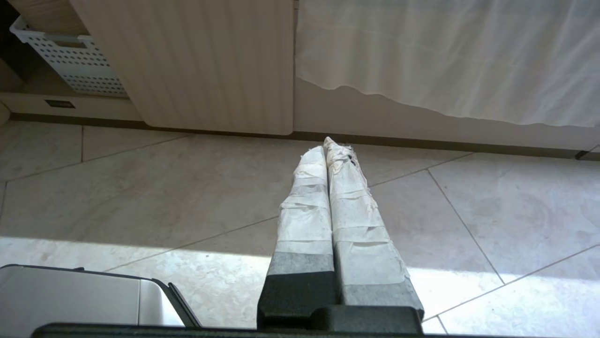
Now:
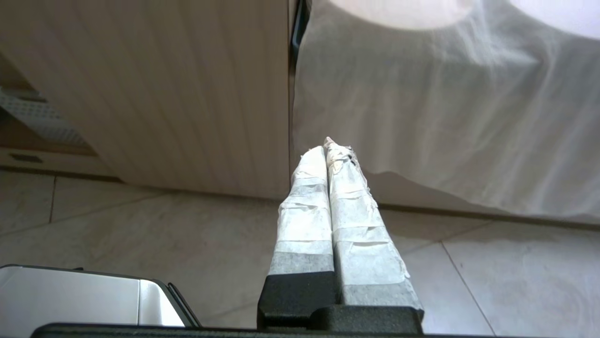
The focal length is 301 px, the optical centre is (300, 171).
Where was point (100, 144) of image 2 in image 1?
[130, 80]
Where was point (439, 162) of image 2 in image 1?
[420, 82]
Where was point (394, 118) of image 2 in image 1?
[380, 37]
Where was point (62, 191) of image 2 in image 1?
[89, 137]
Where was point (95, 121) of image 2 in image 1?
[129, 54]
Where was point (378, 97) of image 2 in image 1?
[366, 16]
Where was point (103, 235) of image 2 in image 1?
[129, 171]
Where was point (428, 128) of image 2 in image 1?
[408, 45]
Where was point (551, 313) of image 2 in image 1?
[521, 221]
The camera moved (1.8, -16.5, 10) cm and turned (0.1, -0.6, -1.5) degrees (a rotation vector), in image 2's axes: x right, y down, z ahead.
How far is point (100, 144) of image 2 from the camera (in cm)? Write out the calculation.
Same point in image 1: (130, 80)
Lens distortion: small
Without the rotation = (130, 80) rotated by (-0.1, 0.6, 1.5) degrees = (137, 77)
Shift in y = 77 − 144 = -67 px
Pixels from centre = 77 − 171 = -94 px
Depth = (focal length × move down − pixels from centre × move ahead) / shift = (301 × (-16.5) − (-94) × 10) / (-67) = (-4966.5 − (-940)) / (-67) = -4026.5 / (-67) = 60.1 cm
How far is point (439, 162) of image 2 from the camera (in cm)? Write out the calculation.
Same point in image 1: (420, 82)
Lens distortion: small
Without the rotation = (420, 82) rotated by (-0.1, 0.6, 1.5) degrees = (426, 85)
Shift in y = 85 − 162 = -77 px
Pixels from centre = 85 − 171 = -86 px
Depth = (focal length × move down − pixels from centre × move ahead) / shift = (301 × (-16.5) − (-86) × 10) / (-77) = (-4966.5 − (-860)) / (-77) = -4106.5 / (-77) = 53.3 cm
